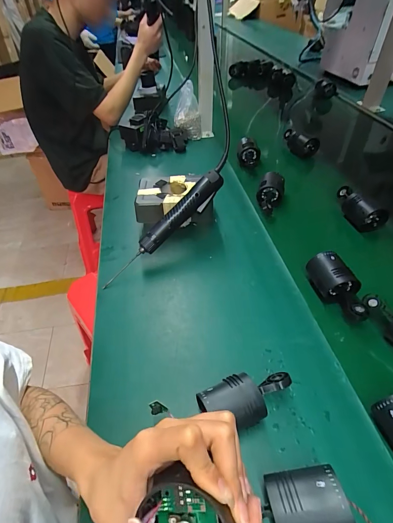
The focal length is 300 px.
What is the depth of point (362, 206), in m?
0.591
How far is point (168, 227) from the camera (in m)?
0.529
